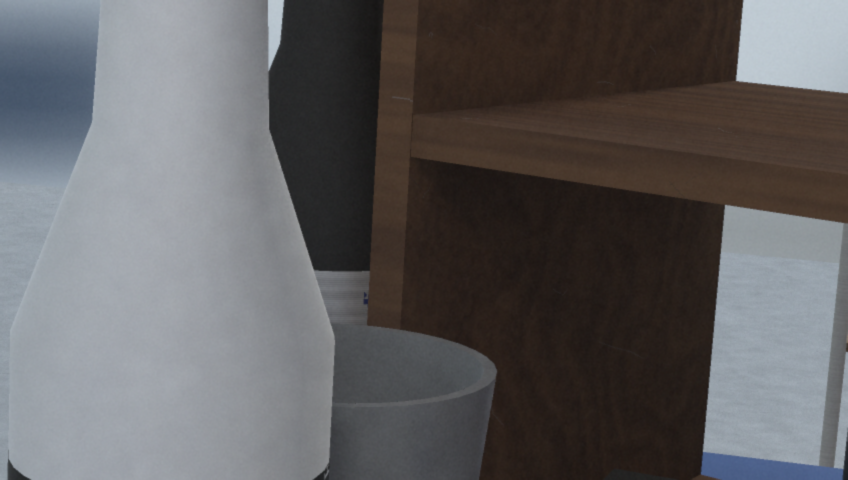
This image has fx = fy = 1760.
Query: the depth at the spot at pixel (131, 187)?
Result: Estimated at 31 cm.
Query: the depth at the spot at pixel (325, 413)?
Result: Estimated at 32 cm.
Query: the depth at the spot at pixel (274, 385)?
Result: Estimated at 31 cm.
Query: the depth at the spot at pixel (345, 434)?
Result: Estimated at 37 cm.
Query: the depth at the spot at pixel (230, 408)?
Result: Estimated at 30 cm.
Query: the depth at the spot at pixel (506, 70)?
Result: Estimated at 52 cm.
